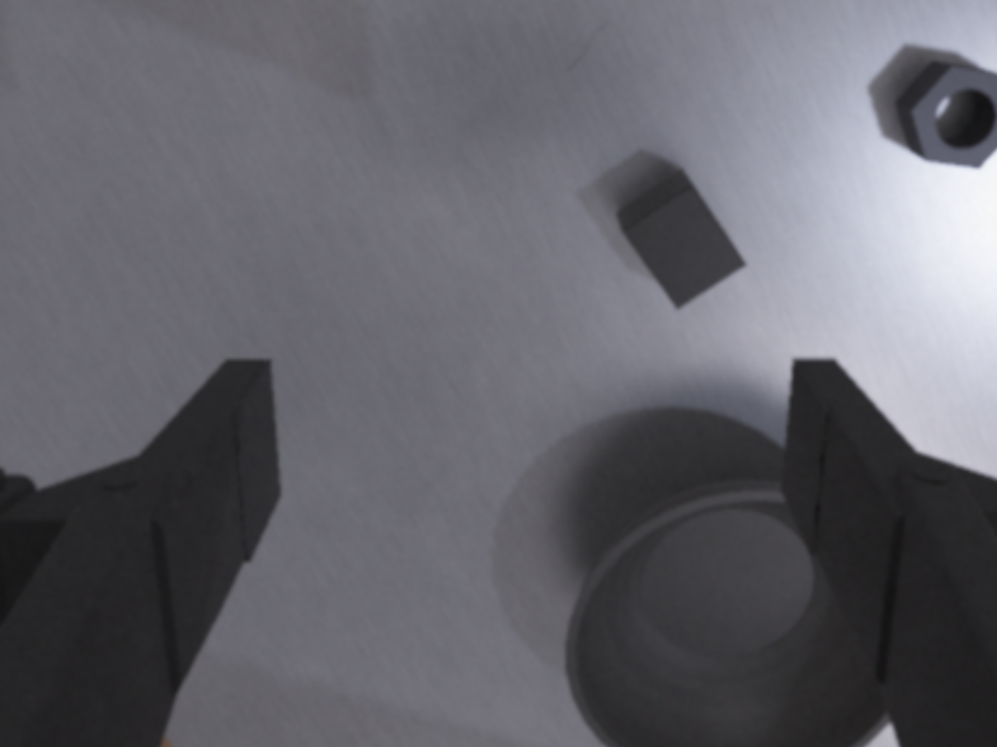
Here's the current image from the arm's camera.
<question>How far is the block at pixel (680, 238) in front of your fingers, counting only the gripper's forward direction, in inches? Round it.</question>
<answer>about 4 inches</answer>
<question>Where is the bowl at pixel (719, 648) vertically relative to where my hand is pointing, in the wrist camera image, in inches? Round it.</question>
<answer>down 6 inches</answer>
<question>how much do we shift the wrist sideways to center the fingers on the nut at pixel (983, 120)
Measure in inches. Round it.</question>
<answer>right 5 inches</answer>
